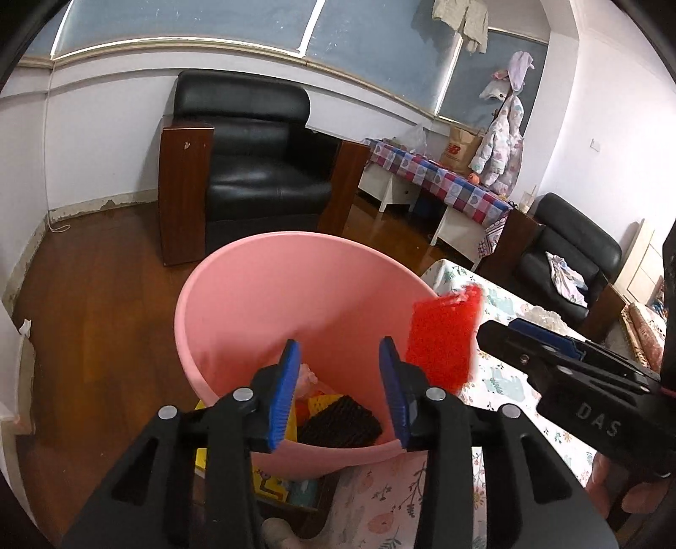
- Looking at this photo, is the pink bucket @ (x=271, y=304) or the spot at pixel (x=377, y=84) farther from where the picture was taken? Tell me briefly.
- The spot at pixel (x=377, y=84) is farther.
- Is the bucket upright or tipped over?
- Upright, with its top open
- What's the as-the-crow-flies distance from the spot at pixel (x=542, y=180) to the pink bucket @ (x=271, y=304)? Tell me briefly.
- It's about 213.9 cm.
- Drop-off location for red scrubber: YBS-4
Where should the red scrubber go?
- The red scrubber should go to YBS-4.
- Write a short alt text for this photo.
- A gripper reaches toward a bucket in a living room with armchairs and a cloth-covered table.
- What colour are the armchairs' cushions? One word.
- Black
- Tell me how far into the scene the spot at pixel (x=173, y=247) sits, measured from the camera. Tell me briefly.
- Close to 83.5 cm.
